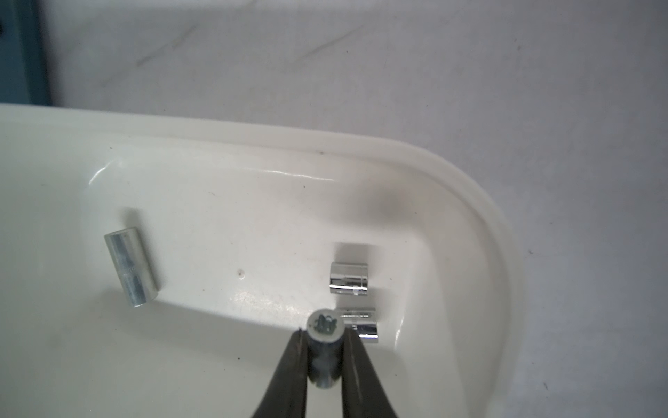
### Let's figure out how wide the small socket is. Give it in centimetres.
1.2 cm.

